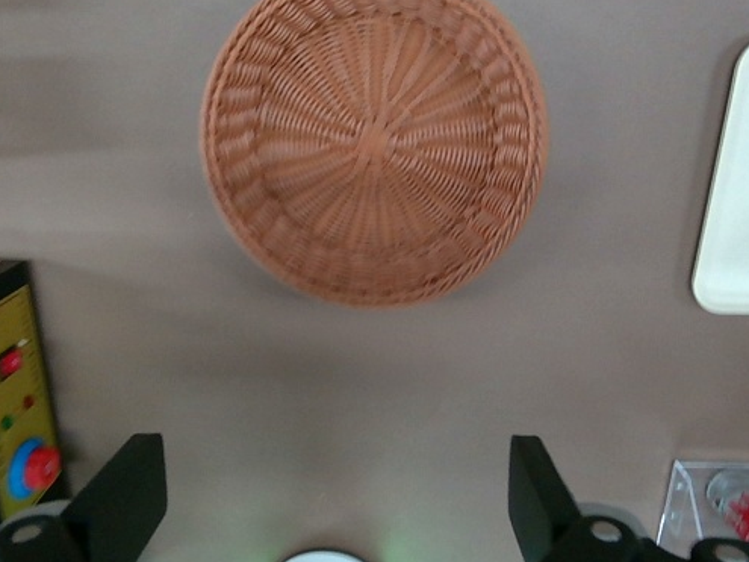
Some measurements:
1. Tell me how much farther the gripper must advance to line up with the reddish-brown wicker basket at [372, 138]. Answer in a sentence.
Along the gripper's pointing direction, the reddish-brown wicker basket at [372, 138] lies ahead of the fingertips by 39.6 centimetres.
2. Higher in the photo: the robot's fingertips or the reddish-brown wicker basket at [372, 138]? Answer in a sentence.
In the photo, the reddish-brown wicker basket at [372, 138] appears higher than the robot's fingertips.
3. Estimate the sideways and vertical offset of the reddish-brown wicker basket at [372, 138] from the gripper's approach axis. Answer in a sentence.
In the gripper frame, pointing the fingers straight at the reddish-brown wicker basket at [372, 138] calls for a shift of 0.3 centimetres right and 9.6 centimetres up.
